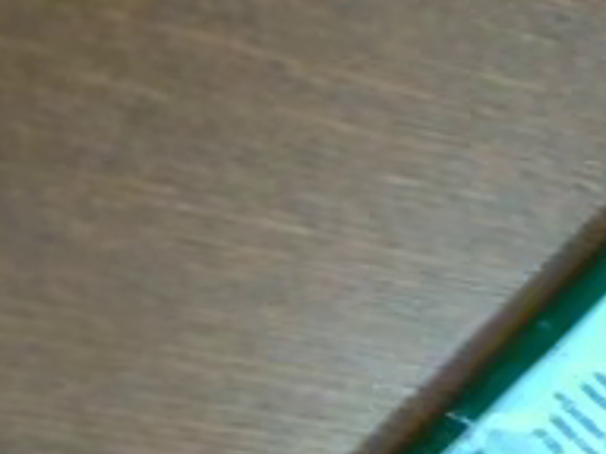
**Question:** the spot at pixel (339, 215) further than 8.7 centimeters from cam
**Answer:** yes

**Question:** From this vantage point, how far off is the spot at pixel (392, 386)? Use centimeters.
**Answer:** 20.2 centimeters

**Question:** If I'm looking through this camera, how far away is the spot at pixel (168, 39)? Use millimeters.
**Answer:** 171 millimeters

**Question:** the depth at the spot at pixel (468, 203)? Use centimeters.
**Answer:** 18.9 centimeters

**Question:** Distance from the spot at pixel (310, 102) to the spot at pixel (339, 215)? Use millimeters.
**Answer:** 22 millimeters

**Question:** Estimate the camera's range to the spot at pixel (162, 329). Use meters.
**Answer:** 0.192 meters

